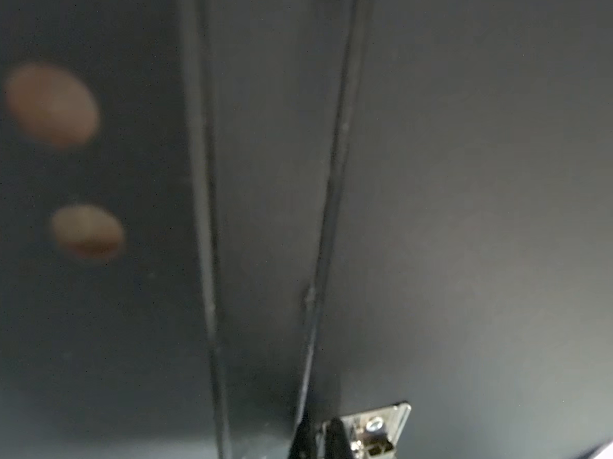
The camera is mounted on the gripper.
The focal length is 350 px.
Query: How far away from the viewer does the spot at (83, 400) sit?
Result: 71 mm.
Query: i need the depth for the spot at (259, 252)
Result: 65 mm.
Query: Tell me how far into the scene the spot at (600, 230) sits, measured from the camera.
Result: 84 mm.
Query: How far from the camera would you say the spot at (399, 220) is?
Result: 67 mm.
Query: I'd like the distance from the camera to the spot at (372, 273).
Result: 72 mm.
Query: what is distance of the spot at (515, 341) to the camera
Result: 102 mm.
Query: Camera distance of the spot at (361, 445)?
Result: 109 mm.
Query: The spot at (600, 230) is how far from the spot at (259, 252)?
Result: 87 mm.
